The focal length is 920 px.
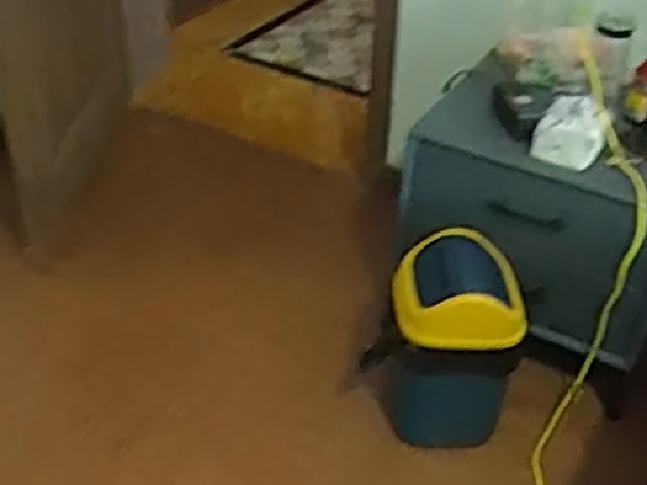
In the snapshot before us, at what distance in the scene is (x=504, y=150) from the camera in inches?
63.63

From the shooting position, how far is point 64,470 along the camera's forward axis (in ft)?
5.103

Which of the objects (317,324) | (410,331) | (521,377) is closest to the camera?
(410,331)

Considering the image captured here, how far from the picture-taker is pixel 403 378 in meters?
1.598

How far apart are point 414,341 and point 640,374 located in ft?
1.661

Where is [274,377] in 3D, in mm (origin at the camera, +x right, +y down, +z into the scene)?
(-97, 266, 1814)

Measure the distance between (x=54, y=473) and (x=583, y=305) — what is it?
37.93 inches

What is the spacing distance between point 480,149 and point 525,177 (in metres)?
0.093

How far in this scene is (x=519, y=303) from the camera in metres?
1.521

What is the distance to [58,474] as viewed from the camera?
154.3 cm

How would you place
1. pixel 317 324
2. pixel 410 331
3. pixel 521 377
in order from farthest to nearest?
pixel 317 324
pixel 521 377
pixel 410 331

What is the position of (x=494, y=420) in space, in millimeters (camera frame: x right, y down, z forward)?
(307, 319, 1646)

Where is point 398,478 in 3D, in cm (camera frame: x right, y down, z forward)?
(13.1, 41.1, 159.8)

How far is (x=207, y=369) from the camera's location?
181.3 centimetres

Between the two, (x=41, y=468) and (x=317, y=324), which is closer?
(x=41, y=468)

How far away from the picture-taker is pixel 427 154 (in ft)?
5.510

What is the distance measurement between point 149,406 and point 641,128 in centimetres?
105.1

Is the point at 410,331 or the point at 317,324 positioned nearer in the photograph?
the point at 410,331

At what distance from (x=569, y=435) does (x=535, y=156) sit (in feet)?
1.695

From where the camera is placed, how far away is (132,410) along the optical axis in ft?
5.504

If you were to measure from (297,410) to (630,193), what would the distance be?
710 mm

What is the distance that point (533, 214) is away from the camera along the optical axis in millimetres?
1635

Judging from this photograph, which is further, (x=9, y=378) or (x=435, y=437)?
(x=9, y=378)
